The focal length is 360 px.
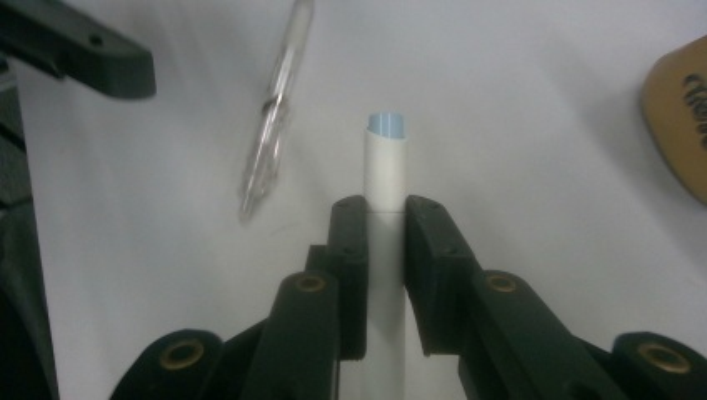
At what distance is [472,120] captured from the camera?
186 millimetres

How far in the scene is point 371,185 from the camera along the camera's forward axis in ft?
0.285

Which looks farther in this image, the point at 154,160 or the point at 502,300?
the point at 154,160

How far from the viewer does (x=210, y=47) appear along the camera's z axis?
210 mm

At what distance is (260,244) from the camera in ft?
0.559

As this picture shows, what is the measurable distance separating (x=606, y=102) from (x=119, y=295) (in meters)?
0.257

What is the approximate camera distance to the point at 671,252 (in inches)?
6.26

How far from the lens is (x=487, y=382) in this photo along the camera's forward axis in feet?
0.201

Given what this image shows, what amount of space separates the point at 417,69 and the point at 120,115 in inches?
6.50

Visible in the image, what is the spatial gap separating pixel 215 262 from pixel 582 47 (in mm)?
223

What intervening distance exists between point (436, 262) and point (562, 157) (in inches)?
5.59

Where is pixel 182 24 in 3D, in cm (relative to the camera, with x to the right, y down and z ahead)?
(-10.3, -10.6, 21.7)

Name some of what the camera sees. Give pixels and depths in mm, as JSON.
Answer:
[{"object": "gripped tube", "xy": [384, 167], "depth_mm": 85}]

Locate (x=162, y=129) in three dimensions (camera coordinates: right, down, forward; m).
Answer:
(-0.102, -0.038, 0.194)

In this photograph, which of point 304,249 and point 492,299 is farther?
point 304,249

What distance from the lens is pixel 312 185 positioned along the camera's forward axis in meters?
0.179

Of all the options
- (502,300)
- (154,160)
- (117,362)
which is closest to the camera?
(502,300)

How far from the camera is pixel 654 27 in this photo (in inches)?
7.83
